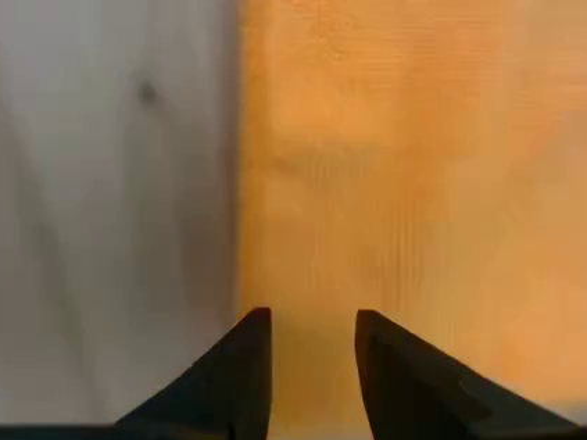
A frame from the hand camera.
The axial distance from the jaws to the orange cloth at <482, 140> is 1 inch.
The lateral correction needed for the orange cloth at <482, 140> is to the right.
